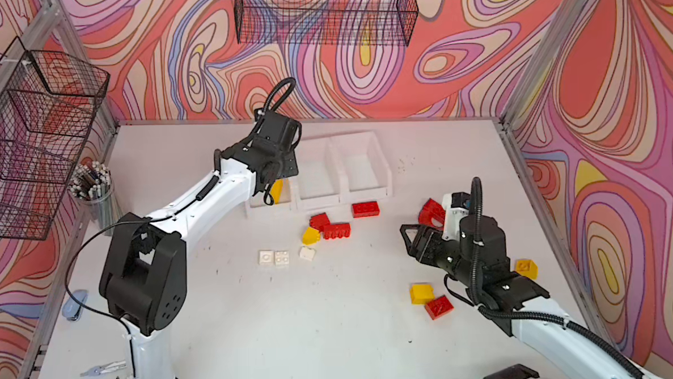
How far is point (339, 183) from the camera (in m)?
1.02
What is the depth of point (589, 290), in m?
0.95
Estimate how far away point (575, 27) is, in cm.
100.9
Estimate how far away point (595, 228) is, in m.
0.92
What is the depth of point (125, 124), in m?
1.27
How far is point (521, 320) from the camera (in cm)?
57.2
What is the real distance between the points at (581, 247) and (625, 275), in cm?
14.2
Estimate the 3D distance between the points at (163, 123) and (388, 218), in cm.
73.2
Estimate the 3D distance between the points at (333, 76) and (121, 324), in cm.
85.6
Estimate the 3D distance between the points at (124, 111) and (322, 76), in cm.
60.3
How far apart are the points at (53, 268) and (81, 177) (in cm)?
26.8
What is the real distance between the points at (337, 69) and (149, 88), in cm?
54.0
